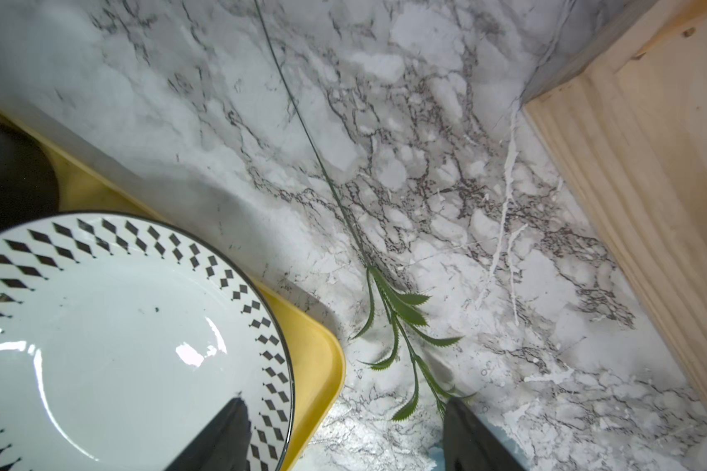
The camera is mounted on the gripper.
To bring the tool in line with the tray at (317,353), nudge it left.
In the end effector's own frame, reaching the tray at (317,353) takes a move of 1.7 cm to the left, 6.6 cm down and 8.9 cm forward.
